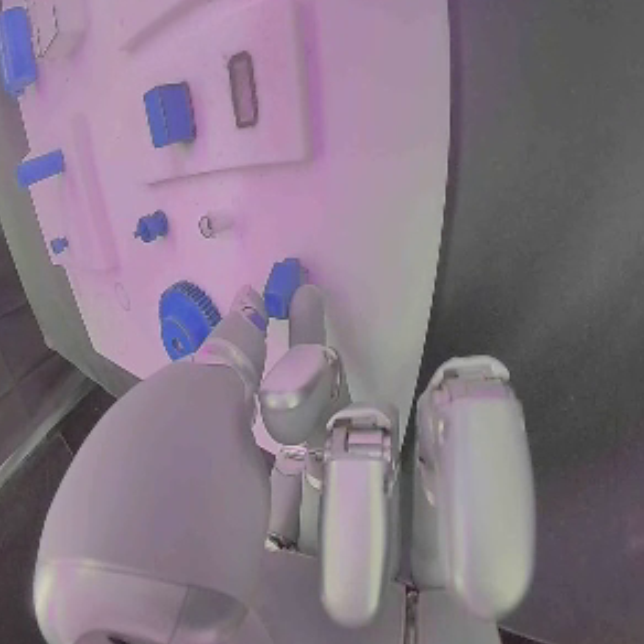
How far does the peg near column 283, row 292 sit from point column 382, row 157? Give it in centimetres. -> Approximately 5.7 cm.
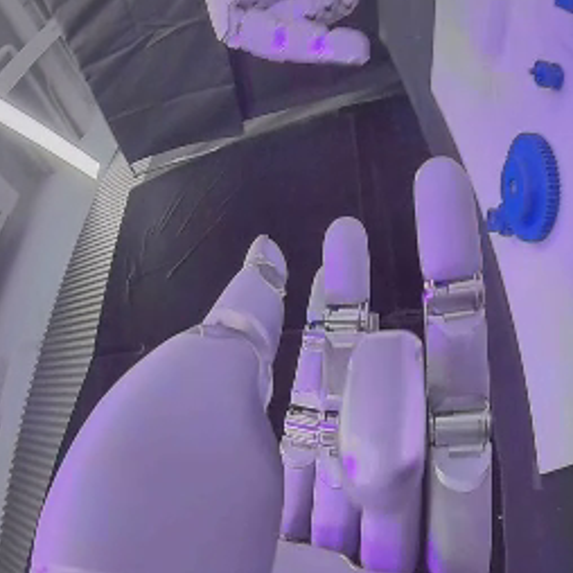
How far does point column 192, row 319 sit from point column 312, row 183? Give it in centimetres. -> Approximately 55.4 cm.
